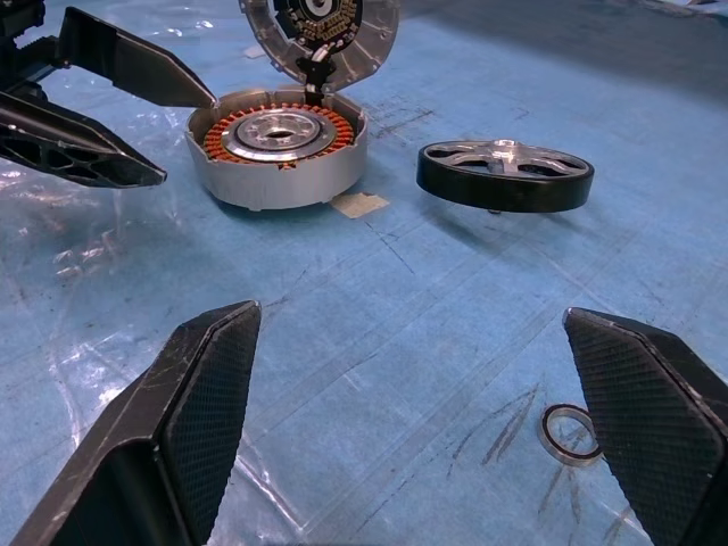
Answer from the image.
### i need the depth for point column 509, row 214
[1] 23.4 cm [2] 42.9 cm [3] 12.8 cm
1

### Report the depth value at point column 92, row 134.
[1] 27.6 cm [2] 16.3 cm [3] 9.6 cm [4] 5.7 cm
2

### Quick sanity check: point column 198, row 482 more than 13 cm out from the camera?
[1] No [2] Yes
1

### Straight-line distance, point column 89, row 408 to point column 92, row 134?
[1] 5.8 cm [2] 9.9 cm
2

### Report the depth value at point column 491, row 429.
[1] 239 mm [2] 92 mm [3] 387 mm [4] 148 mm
4

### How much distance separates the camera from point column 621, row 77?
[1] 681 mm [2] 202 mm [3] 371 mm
3

